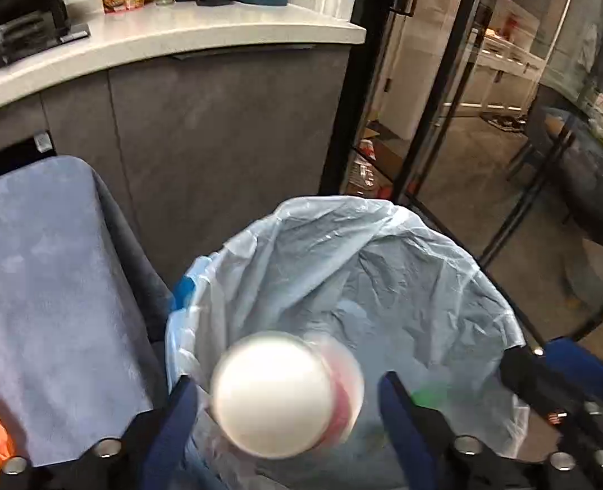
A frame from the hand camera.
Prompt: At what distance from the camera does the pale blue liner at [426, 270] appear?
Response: 0.295 m.

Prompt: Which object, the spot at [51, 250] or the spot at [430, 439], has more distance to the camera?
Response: The spot at [51, 250].

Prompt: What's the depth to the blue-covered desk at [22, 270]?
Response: 0.201 m.

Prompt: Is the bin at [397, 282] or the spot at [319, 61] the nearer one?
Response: The bin at [397, 282].

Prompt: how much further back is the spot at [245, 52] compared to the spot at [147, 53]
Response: 0.114 m.

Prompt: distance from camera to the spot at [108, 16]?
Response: 0.608 m.

